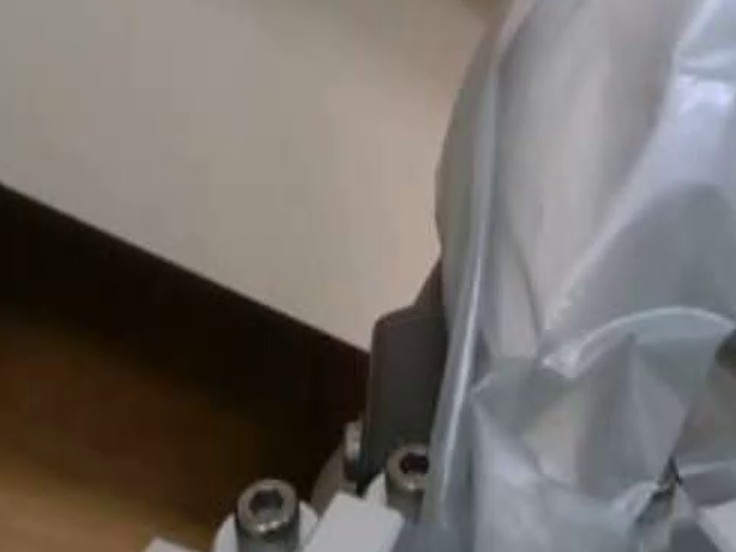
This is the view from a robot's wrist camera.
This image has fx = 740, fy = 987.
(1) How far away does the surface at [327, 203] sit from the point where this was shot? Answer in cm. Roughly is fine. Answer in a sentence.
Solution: The range from the camera to the surface at [327, 203] is 30 centimetres.
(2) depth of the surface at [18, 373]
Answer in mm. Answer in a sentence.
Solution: Seen from the camera, the surface at [18, 373] lies at a depth of 551 millimetres.
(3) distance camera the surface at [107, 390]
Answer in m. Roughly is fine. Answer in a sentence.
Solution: The estimated depth of the surface at [107, 390] from the camera is 0.58 metres.
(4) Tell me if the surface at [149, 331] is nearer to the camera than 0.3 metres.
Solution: No.
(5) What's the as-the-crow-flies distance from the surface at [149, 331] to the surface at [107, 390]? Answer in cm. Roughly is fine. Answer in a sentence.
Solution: The real-world distance between the surface at [149, 331] and the surface at [107, 390] is approximately 7 centimetres.
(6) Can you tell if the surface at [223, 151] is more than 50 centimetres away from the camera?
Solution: No.
